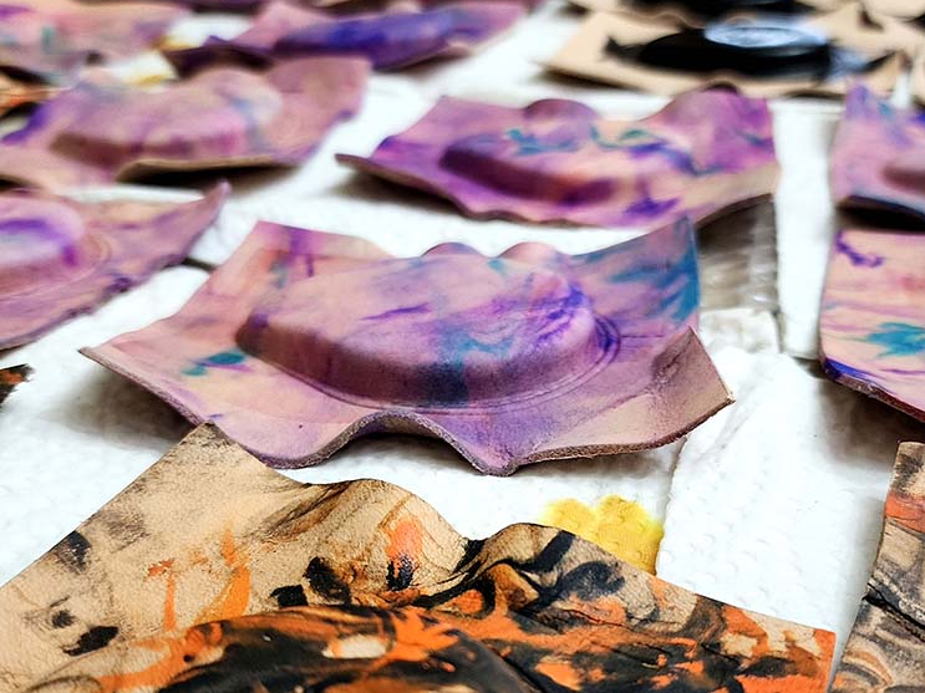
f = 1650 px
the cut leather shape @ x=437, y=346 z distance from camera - 35.7 cm.
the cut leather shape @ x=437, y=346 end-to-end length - 13.5 cm.
